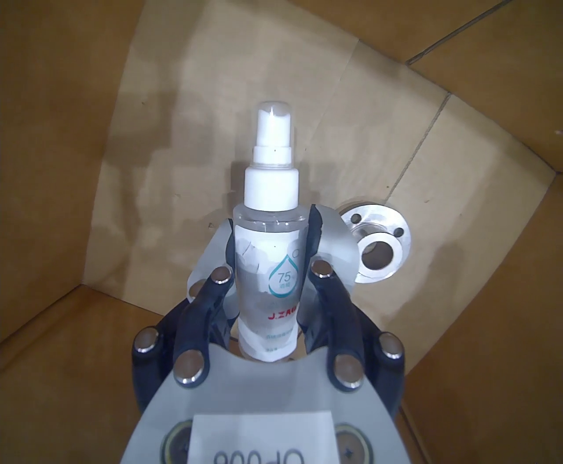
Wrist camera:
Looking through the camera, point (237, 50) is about 111 millimetres away.
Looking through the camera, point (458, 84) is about 104 millimetres away.
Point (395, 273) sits 152 millimetres from the camera.
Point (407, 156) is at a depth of 127 millimetres.
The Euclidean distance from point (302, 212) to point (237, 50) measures 96 millimetres.
